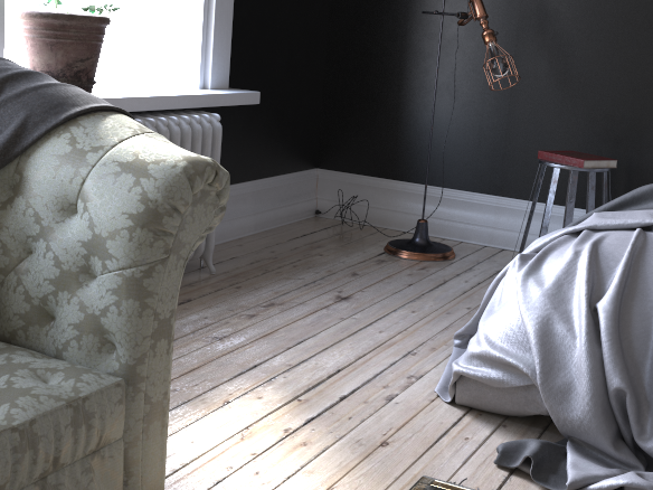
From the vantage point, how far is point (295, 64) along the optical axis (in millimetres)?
6326

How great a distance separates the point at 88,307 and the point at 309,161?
429 cm

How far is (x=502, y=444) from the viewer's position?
123 inches

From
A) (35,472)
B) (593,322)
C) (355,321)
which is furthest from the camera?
(355,321)

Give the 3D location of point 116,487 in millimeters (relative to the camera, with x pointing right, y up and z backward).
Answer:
(-511, -591, -2491)

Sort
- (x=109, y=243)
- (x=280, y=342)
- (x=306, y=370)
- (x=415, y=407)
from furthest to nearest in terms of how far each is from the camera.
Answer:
(x=280, y=342) → (x=306, y=370) → (x=415, y=407) → (x=109, y=243)

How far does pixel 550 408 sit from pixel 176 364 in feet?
4.70

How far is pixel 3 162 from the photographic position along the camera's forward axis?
259 centimetres

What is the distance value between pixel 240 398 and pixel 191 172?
1218 mm

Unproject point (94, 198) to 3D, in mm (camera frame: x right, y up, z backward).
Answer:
(-576, 117, -2508)

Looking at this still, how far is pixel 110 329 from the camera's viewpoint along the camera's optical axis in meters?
2.49

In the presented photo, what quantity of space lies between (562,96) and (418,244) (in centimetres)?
128

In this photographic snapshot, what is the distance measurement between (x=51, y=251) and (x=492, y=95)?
4137 millimetres

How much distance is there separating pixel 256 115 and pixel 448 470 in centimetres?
340

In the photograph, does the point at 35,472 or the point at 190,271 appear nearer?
the point at 35,472

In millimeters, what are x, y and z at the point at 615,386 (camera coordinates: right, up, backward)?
(903, -442, -3066)

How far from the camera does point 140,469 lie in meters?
2.56

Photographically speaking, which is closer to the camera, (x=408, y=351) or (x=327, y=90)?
(x=408, y=351)

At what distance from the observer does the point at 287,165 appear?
254 inches

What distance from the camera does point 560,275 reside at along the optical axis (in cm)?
340

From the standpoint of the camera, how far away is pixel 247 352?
3981mm

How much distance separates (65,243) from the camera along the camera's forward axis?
8.32 feet

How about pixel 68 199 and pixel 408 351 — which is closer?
pixel 68 199
